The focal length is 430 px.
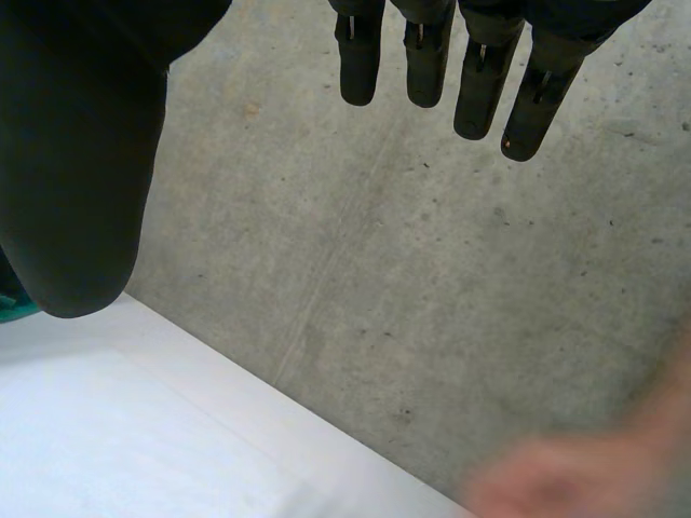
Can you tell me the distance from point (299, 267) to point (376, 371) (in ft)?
0.68

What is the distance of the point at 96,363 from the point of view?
1.726 ft

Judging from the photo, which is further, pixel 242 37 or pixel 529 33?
pixel 242 37

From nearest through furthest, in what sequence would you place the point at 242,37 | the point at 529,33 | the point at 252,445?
the point at 252,445 < the point at 529,33 < the point at 242,37

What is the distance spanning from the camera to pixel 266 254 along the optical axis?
722 mm

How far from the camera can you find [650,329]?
21.47 inches

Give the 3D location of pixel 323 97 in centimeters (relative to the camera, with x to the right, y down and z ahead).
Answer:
(-3.1, -26.4, 71.0)

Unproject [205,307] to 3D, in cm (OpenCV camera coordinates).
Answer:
(-24.0, 9.1, 75.2)

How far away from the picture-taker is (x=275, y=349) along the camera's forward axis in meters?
0.70

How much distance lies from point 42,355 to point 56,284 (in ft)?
1.34

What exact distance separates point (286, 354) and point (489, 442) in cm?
33.2

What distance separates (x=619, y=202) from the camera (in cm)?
56.6

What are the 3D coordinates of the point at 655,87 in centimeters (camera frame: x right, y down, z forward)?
(41.9, -22.4, 56.2)

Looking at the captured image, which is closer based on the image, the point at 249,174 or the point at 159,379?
the point at 159,379

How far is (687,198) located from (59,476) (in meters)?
0.75

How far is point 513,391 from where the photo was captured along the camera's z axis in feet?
1.94

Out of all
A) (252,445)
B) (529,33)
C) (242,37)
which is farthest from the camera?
(242,37)

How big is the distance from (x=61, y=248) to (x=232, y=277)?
576 mm

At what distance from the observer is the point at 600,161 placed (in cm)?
57.7

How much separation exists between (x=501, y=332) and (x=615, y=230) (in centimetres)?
20.4

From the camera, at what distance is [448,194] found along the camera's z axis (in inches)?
25.08

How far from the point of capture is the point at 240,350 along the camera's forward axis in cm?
72.4

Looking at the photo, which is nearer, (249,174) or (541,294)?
(541,294)
